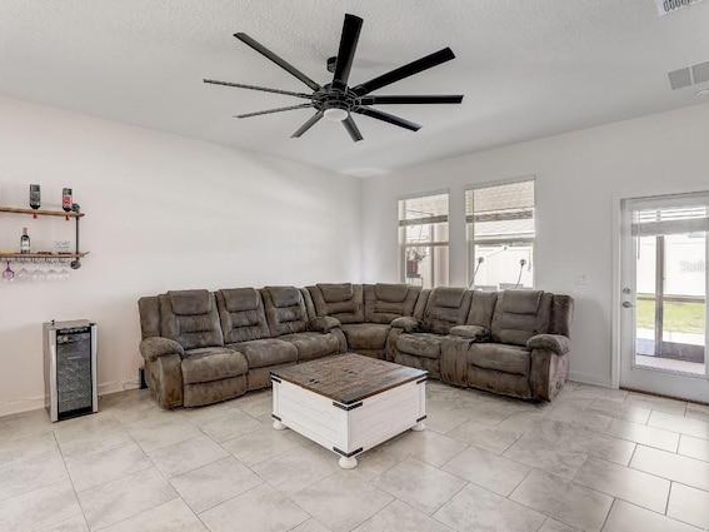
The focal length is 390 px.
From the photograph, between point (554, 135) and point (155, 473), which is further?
point (554, 135)

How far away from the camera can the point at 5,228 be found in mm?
3394

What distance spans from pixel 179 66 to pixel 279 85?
0.76 meters

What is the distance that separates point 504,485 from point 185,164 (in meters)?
4.40

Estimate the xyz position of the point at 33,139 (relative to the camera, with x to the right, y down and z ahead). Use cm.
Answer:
(-299, -118, 352)

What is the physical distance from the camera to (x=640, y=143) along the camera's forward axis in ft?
13.5

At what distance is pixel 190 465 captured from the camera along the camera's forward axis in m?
2.57

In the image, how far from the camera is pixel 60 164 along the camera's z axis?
12.1ft

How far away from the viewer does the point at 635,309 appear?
4210 millimetres

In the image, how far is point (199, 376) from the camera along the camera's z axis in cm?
350

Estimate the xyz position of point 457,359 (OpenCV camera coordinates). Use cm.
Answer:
(108, 99, 413)

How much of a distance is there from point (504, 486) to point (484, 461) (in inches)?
11.5

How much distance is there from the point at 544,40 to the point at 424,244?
362cm

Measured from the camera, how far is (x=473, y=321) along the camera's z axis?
472 cm

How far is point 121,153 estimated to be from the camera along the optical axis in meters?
4.05

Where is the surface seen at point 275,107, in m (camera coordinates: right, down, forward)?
(-0.74, -1.48, 3.59)

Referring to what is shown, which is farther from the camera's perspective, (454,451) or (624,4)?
(454,451)

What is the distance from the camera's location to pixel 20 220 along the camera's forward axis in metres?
3.47

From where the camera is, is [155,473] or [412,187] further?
[412,187]

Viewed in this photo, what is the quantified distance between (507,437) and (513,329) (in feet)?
5.20

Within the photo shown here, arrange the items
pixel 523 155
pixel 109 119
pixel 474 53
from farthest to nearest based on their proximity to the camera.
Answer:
pixel 523 155, pixel 109 119, pixel 474 53

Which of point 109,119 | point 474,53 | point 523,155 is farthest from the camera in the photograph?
point 523,155

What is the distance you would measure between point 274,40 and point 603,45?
2.22m
